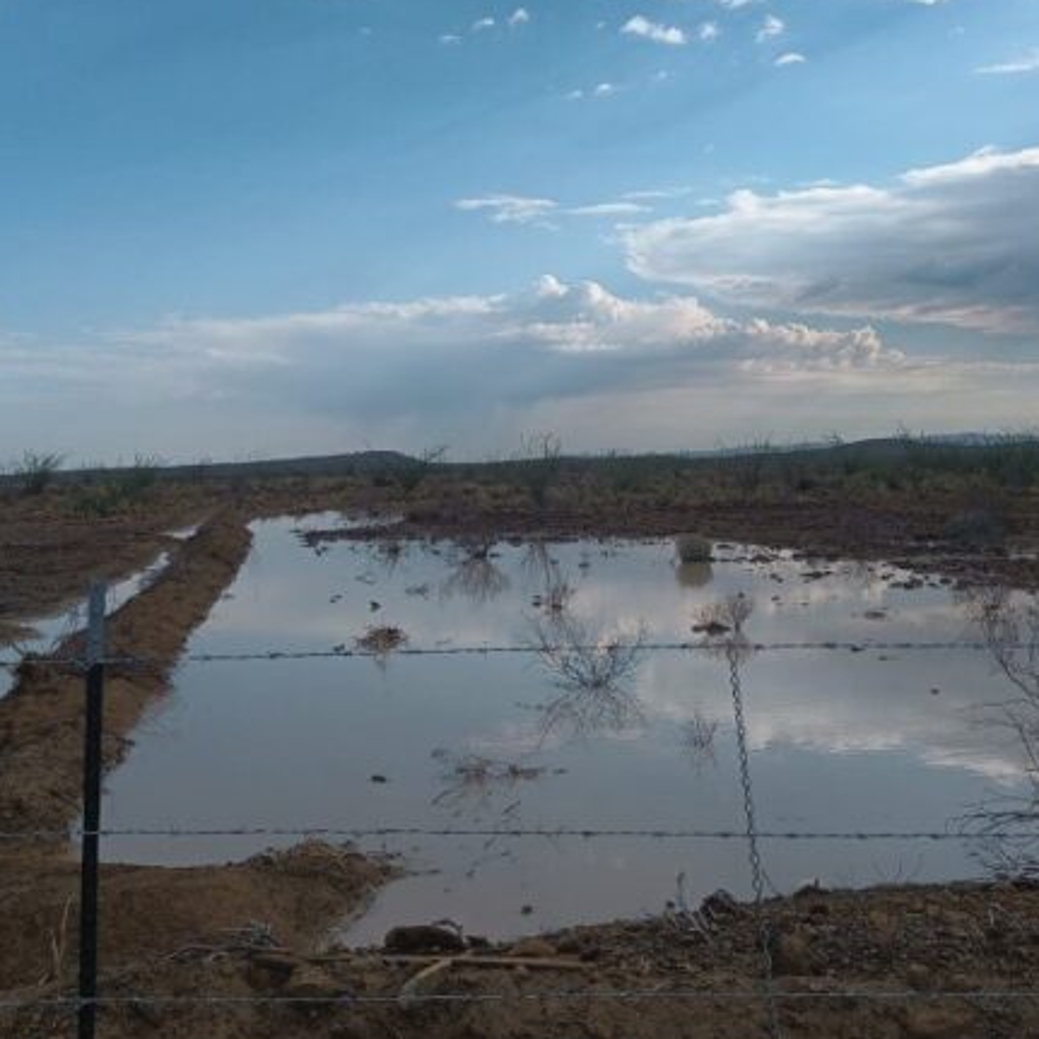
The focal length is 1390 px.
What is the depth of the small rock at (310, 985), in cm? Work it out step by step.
Endpoints: (282, 987), (345, 987)
True span ≈ 23.2 cm
Apparent span = 345 - 282 = 63 px
Distance from the camera = focal length * true span / apparent span = 1390 * 23.2 / 63 = 511.9 cm
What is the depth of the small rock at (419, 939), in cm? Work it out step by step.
Endpoints: (383, 939), (465, 939)
True span ≈ 35.0 cm
Apparent span = 465 - 383 = 82 px
Distance from the camera = focal length * true span / apparent span = 1390 * 35.0 / 82 = 593.3 cm
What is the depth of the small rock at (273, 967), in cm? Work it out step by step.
Endpoints: (246, 969), (295, 969)
True span ≈ 19.0 cm
Apparent span = 295 - 246 = 49 px
Distance from the camera = focal length * true span / apparent span = 1390 * 19.0 / 49 = 539.0 cm
